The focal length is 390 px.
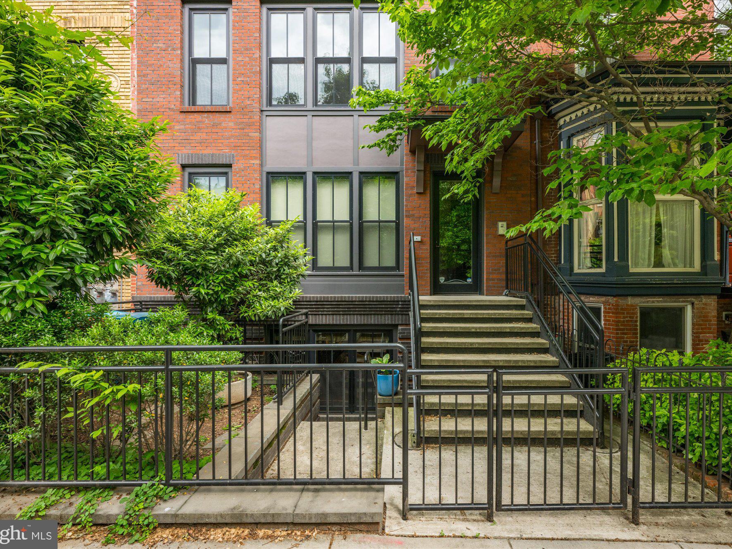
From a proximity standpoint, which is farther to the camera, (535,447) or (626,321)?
(626,321)

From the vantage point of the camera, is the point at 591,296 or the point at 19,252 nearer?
the point at 19,252

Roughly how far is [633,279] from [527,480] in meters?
4.52

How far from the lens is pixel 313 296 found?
28.4ft

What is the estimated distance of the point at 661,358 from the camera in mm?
5232

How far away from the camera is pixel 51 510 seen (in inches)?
135

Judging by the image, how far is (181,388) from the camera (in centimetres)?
357

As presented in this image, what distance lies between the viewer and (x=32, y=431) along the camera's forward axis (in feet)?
11.8

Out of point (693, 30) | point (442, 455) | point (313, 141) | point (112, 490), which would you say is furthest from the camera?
point (313, 141)

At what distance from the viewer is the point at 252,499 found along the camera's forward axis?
137 inches

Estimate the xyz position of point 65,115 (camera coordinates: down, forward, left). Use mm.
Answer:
(-1588, 4032, 3005)

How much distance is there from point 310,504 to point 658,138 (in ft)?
15.7

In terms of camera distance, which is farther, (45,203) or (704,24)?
(704,24)

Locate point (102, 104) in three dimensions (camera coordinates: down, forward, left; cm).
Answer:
(-188, 445, 291)

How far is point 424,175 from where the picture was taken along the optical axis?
8.36m

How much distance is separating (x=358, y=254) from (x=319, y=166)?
217 centimetres

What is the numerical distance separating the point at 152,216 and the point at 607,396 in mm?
6524

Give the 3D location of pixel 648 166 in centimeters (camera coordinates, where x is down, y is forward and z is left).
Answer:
(-104, 364, -270)

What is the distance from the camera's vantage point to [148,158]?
184 inches

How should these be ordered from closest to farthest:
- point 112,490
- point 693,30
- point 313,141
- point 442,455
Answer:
point 112,490
point 442,455
point 693,30
point 313,141

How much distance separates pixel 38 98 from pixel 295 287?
4.17 m

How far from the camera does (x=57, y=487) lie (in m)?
3.64

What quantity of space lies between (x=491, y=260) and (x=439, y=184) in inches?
80.2
